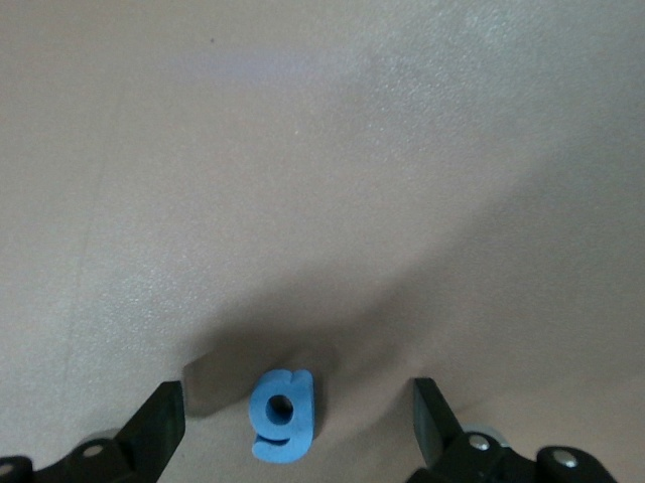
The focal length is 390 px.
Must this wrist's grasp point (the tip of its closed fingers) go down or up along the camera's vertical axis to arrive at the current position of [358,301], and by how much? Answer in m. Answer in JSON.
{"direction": "up", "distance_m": 0.038}

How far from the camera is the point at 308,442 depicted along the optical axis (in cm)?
14.4

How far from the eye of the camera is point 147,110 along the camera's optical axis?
0.142 meters

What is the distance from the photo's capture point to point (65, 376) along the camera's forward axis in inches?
6.11

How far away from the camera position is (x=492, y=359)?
0.146 meters

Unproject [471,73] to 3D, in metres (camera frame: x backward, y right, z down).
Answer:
(-0.135, 0.051, -0.059)

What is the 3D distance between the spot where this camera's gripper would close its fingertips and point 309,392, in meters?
0.022

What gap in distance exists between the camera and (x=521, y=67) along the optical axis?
134 millimetres

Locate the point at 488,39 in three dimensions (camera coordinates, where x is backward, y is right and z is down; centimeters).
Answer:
(-13.4, 5.7, -7.0)

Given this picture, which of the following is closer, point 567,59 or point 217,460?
point 567,59

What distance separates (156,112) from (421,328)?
126mm

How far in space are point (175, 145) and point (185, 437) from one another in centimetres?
11.5

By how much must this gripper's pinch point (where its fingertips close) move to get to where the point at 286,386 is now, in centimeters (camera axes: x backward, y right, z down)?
(2.1, -0.3, -0.7)

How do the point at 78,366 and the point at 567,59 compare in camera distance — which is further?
the point at 78,366

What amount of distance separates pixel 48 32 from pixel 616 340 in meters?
0.236

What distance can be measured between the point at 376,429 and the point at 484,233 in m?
0.085

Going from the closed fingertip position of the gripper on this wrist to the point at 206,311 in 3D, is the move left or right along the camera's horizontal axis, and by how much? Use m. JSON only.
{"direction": "left", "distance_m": 0.035}

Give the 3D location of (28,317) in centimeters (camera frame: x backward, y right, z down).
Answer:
(-15.3, -11.7, 3.0)

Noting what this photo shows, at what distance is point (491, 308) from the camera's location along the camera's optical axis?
144 millimetres

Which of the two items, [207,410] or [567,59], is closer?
[567,59]

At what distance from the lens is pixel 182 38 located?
139 millimetres

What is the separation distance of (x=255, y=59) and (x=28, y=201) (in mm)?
102

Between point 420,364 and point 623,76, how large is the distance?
0.124 m

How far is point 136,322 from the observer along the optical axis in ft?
0.495

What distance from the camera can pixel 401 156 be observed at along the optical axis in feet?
0.457
